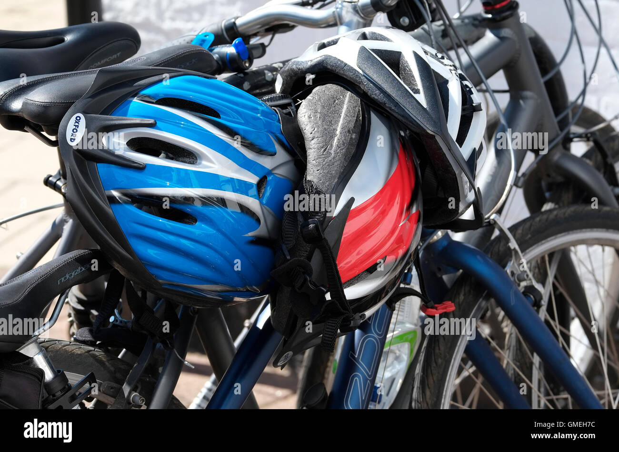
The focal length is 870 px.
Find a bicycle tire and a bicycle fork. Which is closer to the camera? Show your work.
Bicycle tire: pixel (98, 366), depth ≈ 87.3 cm
Bicycle fork: pixel (519, 320), depth ≈ 100.2 cm
Depths: 87.3 < 100.2
Closer to the camera: bicycle tire
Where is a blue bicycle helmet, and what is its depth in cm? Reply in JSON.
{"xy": [184, 185], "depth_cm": 73.6}
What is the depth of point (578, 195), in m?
1.20
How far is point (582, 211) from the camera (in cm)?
110.7
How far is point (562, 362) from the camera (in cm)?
101.5
